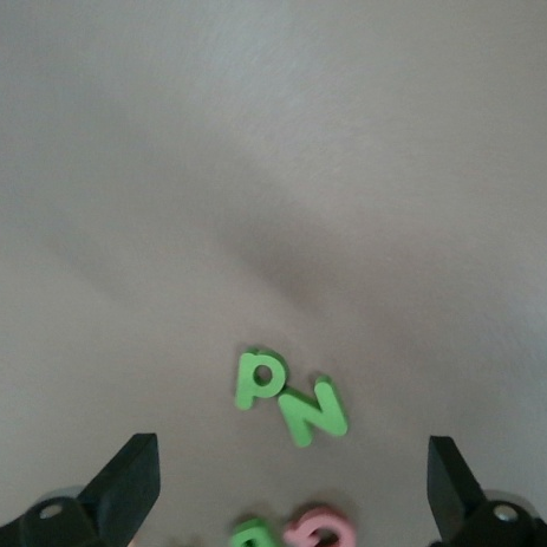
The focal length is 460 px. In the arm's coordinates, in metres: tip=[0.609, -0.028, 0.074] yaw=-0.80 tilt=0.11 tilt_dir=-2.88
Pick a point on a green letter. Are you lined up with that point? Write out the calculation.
Green letter: pixel (300, 412)
Going straight down, the gripper lands at: (310, 376)
Gap right in the image ≈ -0.005 m
Gap up in the image ≈ -0.018 m
Image right, in the arm's axes = (cos(yaw), sin(yaw)) = (cos(-0.80), sin(-0.80)) = (0.697, -0.717)
Image up, in the arm's axes = (-sin(yaw), cos(yaw)) = (0.717, 0.697)
Move = gap right × image right + gap up × image up = -0.005 × (0.697, -0.717) + (-0.018) × (0.717, 0.697) = (-0.016, -0.009) m
Goal = tip + move = (0.609, -0.028) + (-0.016, -0.009) = (0.593, -0.037) m
Length of the move = √((-0.016)² + (-0.009)²) = 0.018 m
Lined up (within 0.02 m)? 0.018 < 0.02, so yes
